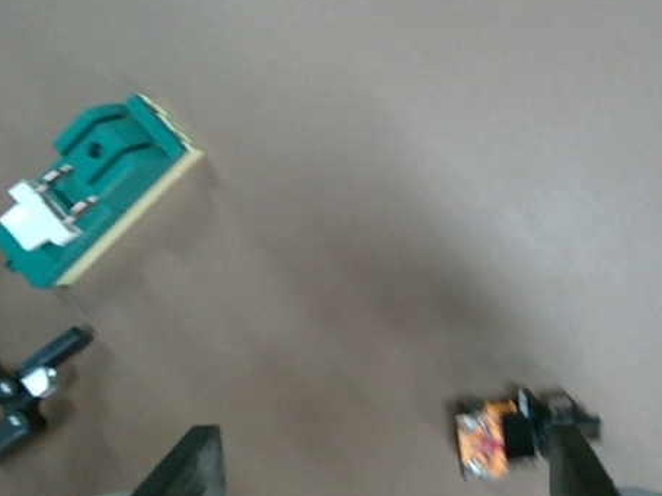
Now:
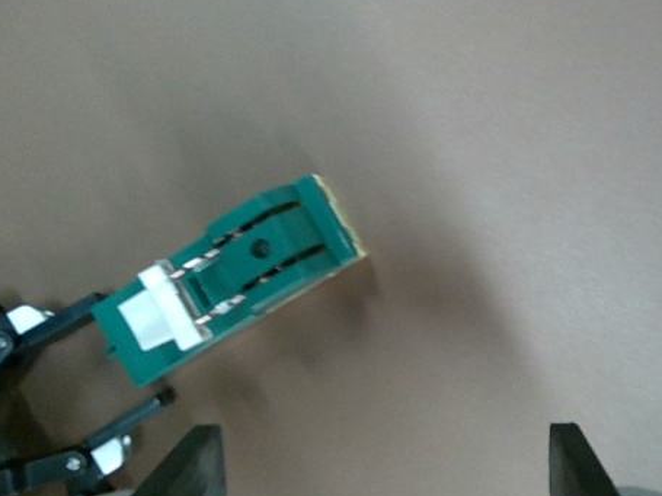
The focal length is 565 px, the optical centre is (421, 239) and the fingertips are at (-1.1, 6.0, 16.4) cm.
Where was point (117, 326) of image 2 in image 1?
[6, 240]
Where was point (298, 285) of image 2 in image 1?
[133, 175]
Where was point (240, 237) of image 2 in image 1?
[79, 145]
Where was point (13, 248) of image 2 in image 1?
out of view
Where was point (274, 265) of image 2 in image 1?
[107, 160]
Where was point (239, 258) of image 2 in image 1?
[81, 161]
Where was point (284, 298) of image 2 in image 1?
[132, 193]
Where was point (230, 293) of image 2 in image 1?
[86, 195]
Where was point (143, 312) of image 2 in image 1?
[19, 221]
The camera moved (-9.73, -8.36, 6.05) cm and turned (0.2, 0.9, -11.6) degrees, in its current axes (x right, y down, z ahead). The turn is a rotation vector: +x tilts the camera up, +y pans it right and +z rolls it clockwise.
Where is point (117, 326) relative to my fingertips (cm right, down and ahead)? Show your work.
Match in image 1: (6, 240)
Lens distortion: small
With the camera's turn undone = (6, 240) rotated by (-0.2, -0.9, 11.6) degrees = (1, 157)
Shift in y = 157 - 326 = -169 px
Pixels from centre = 157 - 239 = -82 px
Depth = (focal length * move down - pixels from centre * move ahead) / shift = (565 * (-8.36) - (-82) * 6.05) / (-169) = (-4723.4 - (-496.1)) / (-169) = -4227.3 / (-169) = 25.0 cm
Right of the camera ~ -13.6 cm
Down from the camera ~ 3.9 cm
From the fingertips = (right, down, depth) - fingertips = (-13.6, 3.9, 25.0) - (-1.1, 6.0, 16.4) = (-12.5, -2.1, 8.6) cm
Is that point where the fingertips would close? no
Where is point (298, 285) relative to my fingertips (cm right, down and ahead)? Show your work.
Match in image 1: (133, 175)
Lens distortion: small
With the camera's turn undone = (133, 175) rotated by (-0.2, -0.9, 11.6) degrees = (141, 119)
Shift in y = 119 - 285 = -166 px
Pixels from centre = 119 - 239 = -120 px
Depth = (focal length * move down - pixels from centre * move ahead) / shift = (565 * (-8.36) - (-120) * 6.05) / (-166) = (-4723.4 - (-726)) / (-166) = -3997.4 / (-166) = 24.1 cm
Right of the camera = (x - centre x) * depth / focal length = (298 - 421) * 24.1 / 565 = -5.2 cm
Down from the camera = (y - centre y) * depth / focal length = (285 - 239) * 24.1 / 565 = 2.0 cm
From the fingertips = (right, down, depth) - fingertips = (-5.2, 2.0, 24.1) - (-1.1, 6.0, 16.4) = (-4.1, -4.0, 7.7) cm
Is that point where the fingertips would close? no
